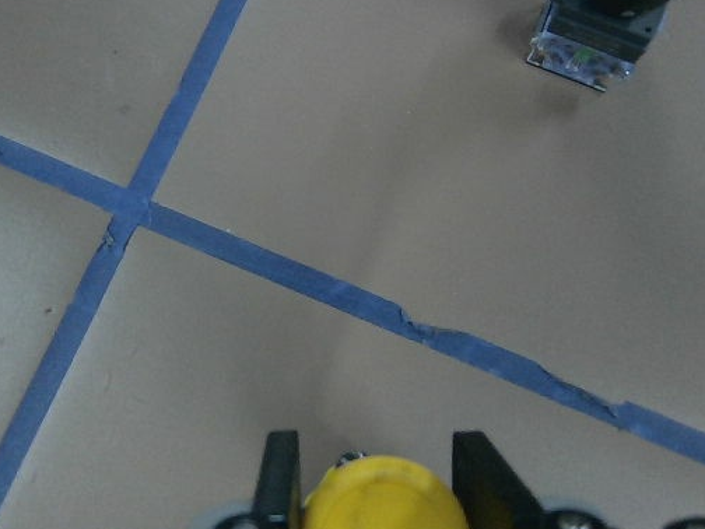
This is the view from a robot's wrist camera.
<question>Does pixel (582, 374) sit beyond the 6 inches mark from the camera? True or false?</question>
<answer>true</answer>
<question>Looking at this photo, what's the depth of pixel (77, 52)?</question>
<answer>From where the picture was taken, pixel (77, 52) is about 9.5 inches away.</answer>
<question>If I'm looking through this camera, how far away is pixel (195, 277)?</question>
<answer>From where the picture was taken, pixel (195, 277) is about 9.0 inches away.</answer>
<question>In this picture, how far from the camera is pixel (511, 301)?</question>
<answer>From the look of it, pixel (511, 301) is 9.1 inches from the camera.</answer>
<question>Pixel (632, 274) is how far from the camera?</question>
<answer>Pixel (632, 274) sits 9.2 inches from the camera.</answer>
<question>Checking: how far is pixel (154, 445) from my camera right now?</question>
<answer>The range from the camera to pixel (154, 445) is 8.7 inches.</answer>
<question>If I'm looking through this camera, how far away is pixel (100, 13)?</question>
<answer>The z-distance from the camera to pixel (100, 13) is 9.5 inches.</answer>
